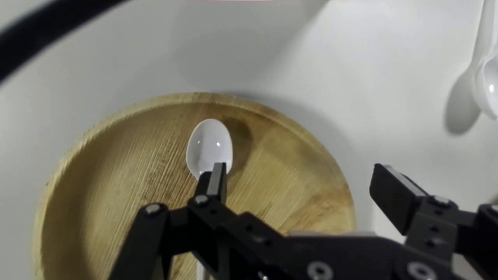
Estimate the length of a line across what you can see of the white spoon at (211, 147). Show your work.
Actual span ~ 3.7 cm
Edge pixels: (186, 153), (231, 143)
Span in pixels = sqrt((231 - 186)**2 + (153 - 143)**2) = 46 px
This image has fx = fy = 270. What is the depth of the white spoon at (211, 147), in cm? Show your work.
Depth = focal length * actual span / span in pixels = 270 * 3.7 / 46 = 21.7 cm
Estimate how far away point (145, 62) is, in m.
0.214
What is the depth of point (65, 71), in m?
0.208
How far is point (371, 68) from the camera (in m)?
0.237
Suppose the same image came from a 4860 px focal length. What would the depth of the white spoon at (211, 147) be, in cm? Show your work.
Depth = focal length * actual span / span in pixels = 4860 * 3.7 / 46 = 390.9 cm
